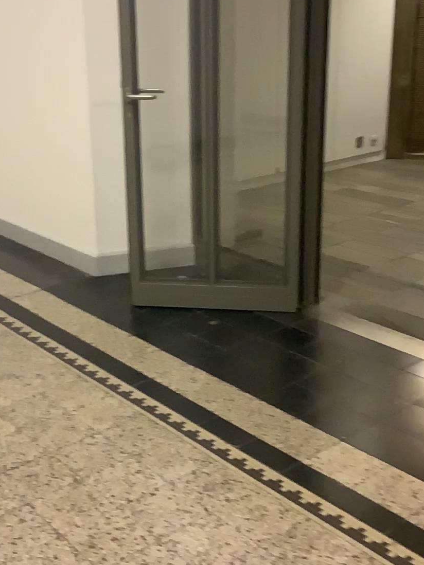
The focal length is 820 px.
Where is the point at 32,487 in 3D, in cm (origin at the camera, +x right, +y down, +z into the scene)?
(-57, 65, 259)

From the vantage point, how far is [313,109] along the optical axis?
3724mm

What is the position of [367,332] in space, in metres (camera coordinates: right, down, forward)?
(0.69, 0.22, 3.75)

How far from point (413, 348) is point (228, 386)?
868 millimetres

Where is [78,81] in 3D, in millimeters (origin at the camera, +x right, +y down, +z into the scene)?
(-697, -1047, 4225)

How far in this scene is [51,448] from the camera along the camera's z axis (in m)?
2.82

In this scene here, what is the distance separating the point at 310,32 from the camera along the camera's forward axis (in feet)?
11.7

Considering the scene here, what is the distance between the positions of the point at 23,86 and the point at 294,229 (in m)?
1.86

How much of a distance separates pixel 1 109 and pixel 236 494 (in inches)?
124

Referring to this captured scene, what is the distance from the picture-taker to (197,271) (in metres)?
4.13

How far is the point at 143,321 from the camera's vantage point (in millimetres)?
3876

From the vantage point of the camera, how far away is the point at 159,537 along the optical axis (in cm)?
237

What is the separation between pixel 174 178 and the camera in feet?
14.5

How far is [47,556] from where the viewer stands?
7.48 ft

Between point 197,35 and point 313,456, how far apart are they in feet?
6.52

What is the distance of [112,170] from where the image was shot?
4.34 metres
